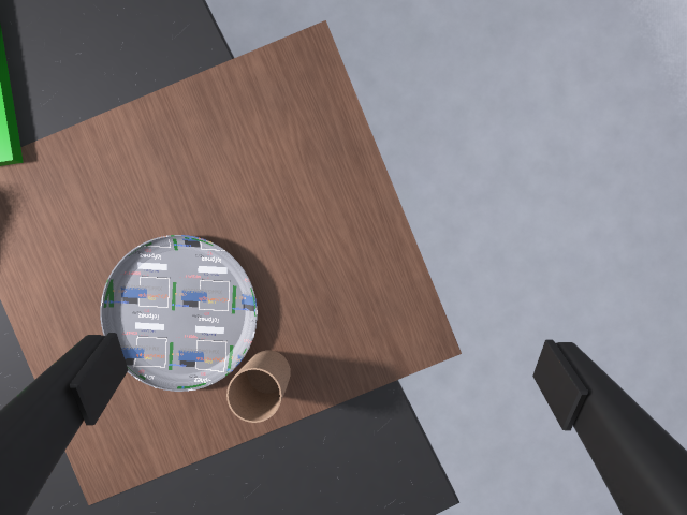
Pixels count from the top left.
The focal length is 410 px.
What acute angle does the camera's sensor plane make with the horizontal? roughly 1°
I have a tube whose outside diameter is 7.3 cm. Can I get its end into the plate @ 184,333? yes
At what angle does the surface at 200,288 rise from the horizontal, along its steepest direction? roughly 0°
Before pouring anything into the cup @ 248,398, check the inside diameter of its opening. roughly 4.4 cm
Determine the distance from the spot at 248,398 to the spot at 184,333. roughly 9.5 cm
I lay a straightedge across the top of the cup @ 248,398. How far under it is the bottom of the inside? roughly 6.4 cm
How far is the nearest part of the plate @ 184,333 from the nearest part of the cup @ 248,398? roughly 0.6 cm
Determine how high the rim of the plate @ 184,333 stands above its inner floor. roughly 1.0 cm
